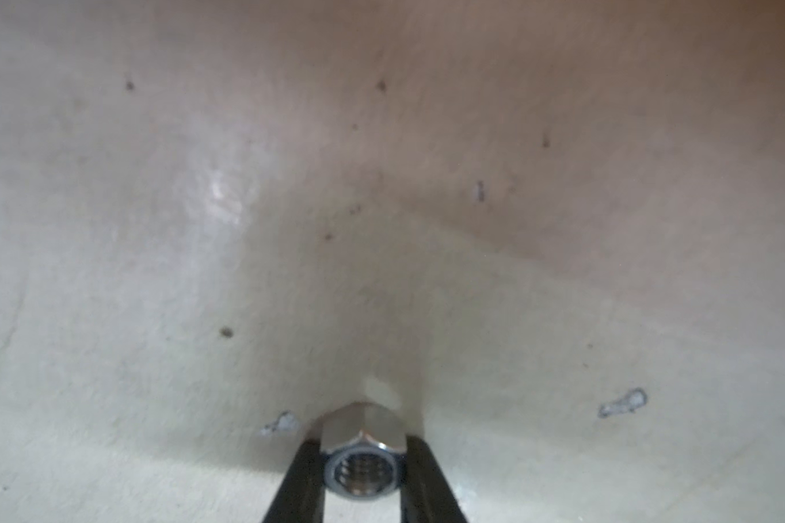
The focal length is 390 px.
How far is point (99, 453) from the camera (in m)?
0.095
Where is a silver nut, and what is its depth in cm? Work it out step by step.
Location: (364, 445)
Edge pixels: (361, 402), (366, 499)
Span in pixels = √((366 - 361)² + (499 - 402)²) = 97 px
Physical span ≈ 2.1 cm
Distance = focal length · physical span / span in pixels = 390 · 2.1 / 97 = 8.4 cm
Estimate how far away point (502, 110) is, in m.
0.064
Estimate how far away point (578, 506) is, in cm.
10.6
